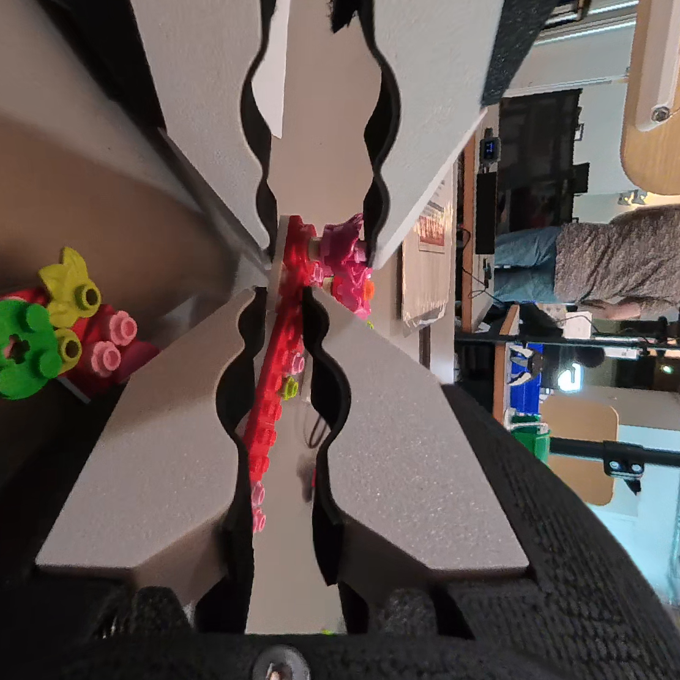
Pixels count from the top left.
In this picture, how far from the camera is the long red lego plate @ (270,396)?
0.141m
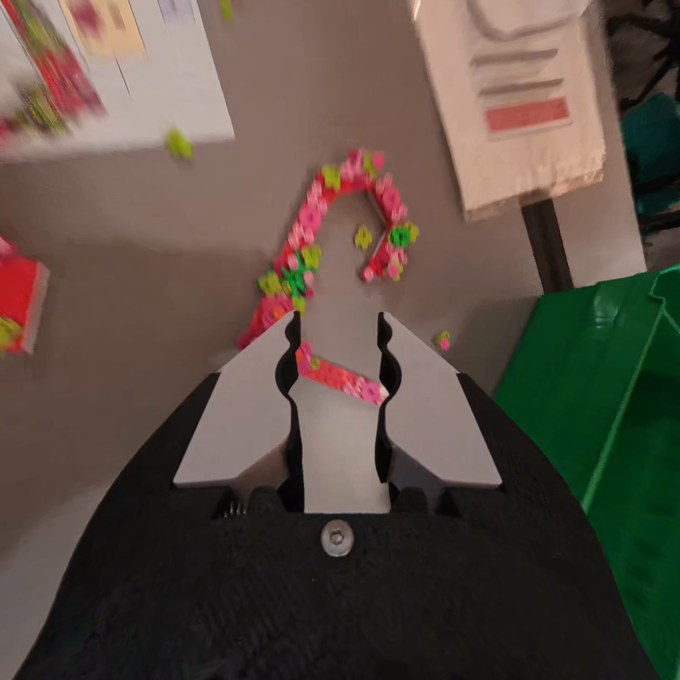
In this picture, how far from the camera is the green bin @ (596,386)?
0.209m
